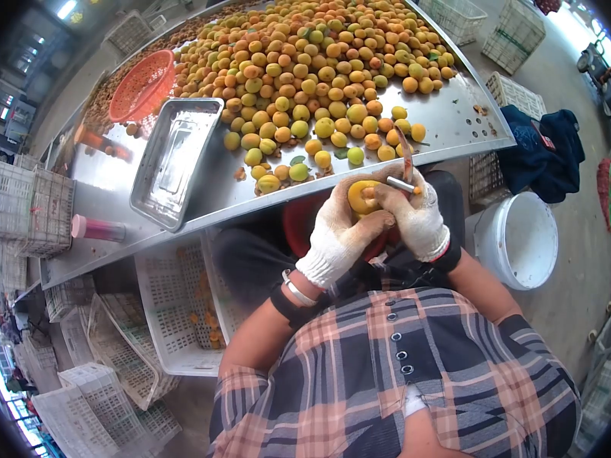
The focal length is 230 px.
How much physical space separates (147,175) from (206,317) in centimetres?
63.0

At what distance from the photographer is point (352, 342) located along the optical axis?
224 millimetres

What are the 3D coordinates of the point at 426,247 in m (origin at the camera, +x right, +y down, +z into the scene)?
(0.150, 0.023, 0.262)

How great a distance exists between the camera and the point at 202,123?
535mm

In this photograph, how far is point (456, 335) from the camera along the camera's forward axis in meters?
0.19

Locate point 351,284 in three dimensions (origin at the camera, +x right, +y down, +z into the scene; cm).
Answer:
(7.3, 8.9, 36.2)

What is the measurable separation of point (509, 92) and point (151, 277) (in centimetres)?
158.3

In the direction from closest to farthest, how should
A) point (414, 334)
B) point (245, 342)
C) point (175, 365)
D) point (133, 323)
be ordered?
point (414, 334) → point (245, 342) → point (175, 365) → point (133, 323)

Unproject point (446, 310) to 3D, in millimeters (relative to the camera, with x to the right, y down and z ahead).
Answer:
(157, 91, 215)

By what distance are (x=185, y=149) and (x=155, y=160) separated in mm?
128

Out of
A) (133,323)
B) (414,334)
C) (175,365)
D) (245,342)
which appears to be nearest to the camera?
(414,334)

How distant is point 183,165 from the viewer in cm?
55.1

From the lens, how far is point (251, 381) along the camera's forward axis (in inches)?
9.78

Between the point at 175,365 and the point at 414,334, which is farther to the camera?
the point at 175,365

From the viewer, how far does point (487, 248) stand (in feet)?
1.82

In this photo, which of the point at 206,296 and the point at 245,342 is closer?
the point at 245,342

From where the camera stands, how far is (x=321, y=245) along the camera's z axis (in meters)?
0.28

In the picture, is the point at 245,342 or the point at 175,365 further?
the point at 175,365

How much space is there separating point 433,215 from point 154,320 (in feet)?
3.06

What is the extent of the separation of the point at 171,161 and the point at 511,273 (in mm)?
1009

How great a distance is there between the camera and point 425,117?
50.4cm

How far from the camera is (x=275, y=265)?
0.45 metres

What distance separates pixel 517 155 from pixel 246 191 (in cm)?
76.3
